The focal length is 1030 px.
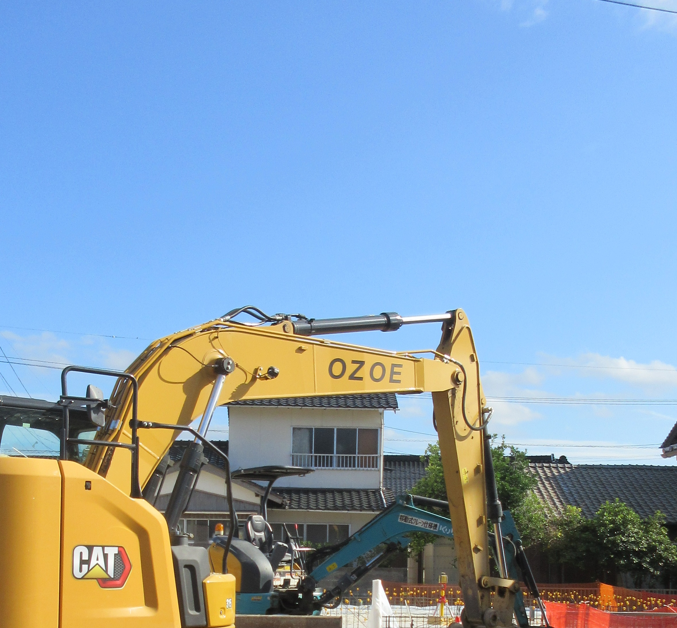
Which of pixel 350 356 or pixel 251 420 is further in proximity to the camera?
pixel 251 420

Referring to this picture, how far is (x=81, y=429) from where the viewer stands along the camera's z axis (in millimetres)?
7894

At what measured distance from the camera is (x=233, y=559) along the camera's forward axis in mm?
12942

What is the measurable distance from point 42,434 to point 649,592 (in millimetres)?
21938

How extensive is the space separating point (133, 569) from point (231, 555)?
568 cm

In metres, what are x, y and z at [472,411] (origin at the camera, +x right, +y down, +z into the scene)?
(1.48, 1.09, 11.49)

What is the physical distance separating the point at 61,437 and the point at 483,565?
551cm

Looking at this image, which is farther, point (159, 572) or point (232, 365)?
point (232, 365)

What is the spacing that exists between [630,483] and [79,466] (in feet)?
120

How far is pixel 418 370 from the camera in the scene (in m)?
10.7

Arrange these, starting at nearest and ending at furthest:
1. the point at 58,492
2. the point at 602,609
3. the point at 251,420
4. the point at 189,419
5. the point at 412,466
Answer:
1. the point at 58,492
2. the point at 189,419
3. the point at 602,609
4. the point at 251,420
5. the point at 412,466

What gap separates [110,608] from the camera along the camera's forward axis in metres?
7.11

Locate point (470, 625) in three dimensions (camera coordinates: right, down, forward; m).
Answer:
(1.44, 3.41, 11.25)

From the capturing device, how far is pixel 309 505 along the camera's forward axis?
35703 mm

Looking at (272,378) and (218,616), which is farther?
(272,378)

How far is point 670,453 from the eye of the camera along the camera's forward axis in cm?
1342

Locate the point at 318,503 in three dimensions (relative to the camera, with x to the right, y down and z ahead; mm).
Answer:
(-713, 6642, 35841)

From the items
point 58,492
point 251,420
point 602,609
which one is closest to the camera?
point 58,492

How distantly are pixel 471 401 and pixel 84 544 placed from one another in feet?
18.2

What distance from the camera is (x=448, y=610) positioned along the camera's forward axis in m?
20.9

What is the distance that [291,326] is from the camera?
977 centimetres

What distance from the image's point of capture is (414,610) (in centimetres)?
2066

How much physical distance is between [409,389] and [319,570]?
4109 mm
